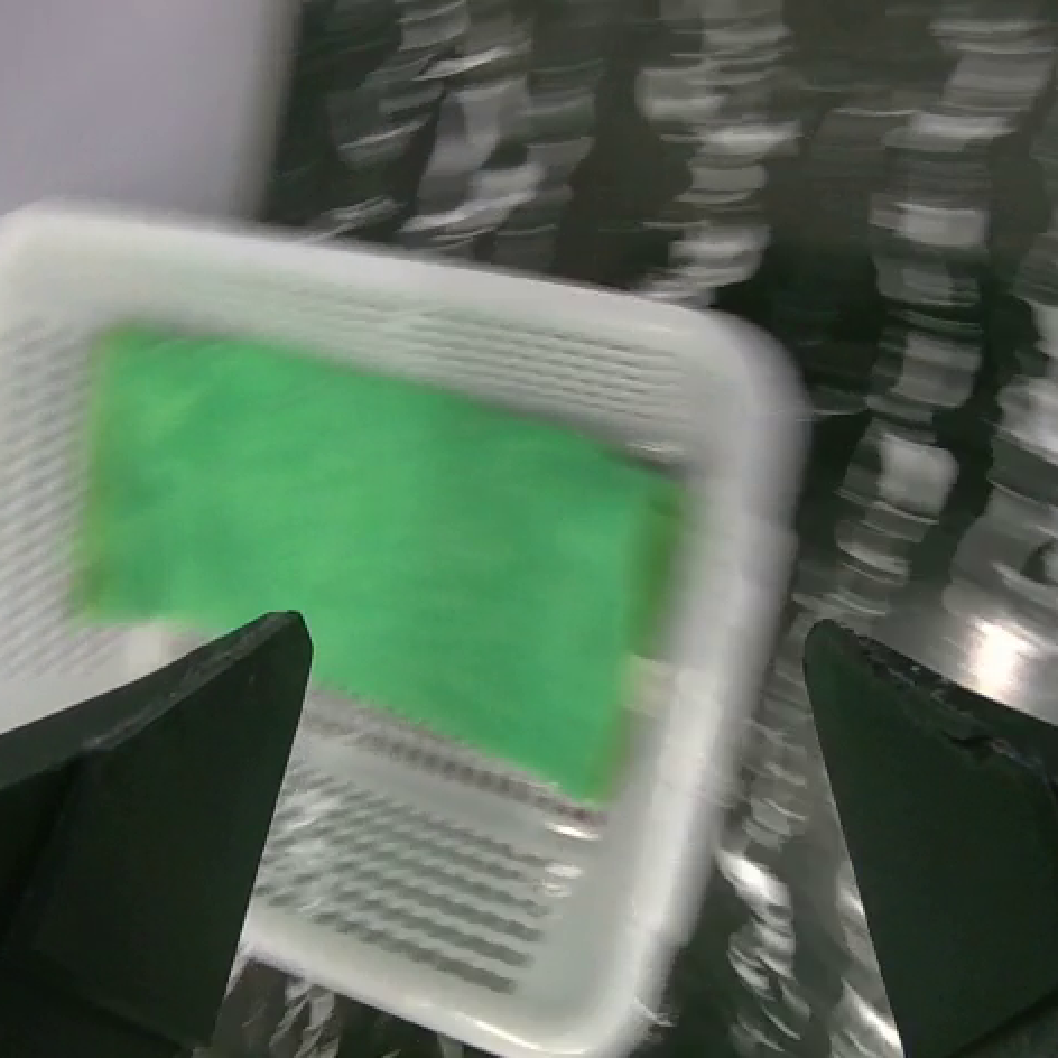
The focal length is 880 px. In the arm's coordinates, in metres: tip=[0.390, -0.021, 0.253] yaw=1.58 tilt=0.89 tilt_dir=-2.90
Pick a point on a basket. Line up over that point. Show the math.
Basket: at (435, 888)
Spot straight below the gripper: (716, 571)
Gap right in the image ~ -0.110 m
Gap up in the image ~ -0.134 m
Image right, in the arm's axes = (cos(yaw), sin(yaw)) = (cos(1.58), sin(1.58)) = (-0.009, 1.000)
Image up, in the arm's axes = (-sin(yaw), cos(yaw)) = (-1.000, -0.009)
Move = gap right * image right + gap up * image up = -0.110 * (-0.009, 1.000) + (-0.134) * (-1.000, -0.009) = (0.135, -0.109) m
New position = tip + move = (0.390, -0.021) + (0.135, -0.109) = (0.525, -0.130) m
Length of the move = sqrt(0.135**2 + (-0.109)**2) = 0.174 m
Lined up before moving (within 0.02 m)? 0.174 >= 0.02, so no
